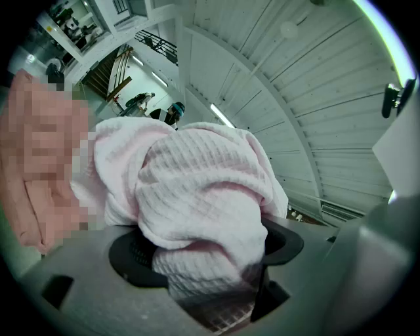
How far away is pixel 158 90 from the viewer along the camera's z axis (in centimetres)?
332.6

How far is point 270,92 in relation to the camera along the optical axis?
1144mm

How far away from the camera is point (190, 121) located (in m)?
3.84

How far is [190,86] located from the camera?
8.560 ft

